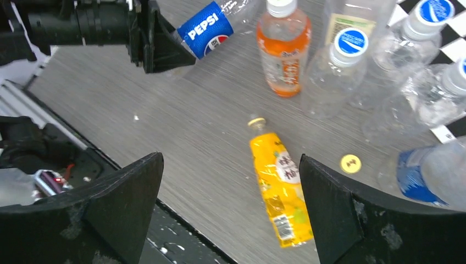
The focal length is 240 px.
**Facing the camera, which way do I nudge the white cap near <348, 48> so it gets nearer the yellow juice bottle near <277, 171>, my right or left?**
right

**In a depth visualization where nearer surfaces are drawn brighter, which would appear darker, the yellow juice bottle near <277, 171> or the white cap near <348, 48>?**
the yellow juice bottle

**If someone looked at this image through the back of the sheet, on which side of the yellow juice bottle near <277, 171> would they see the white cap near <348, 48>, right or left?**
left

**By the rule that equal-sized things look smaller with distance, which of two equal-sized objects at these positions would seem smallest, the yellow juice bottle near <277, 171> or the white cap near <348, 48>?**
the yellow juice bottle

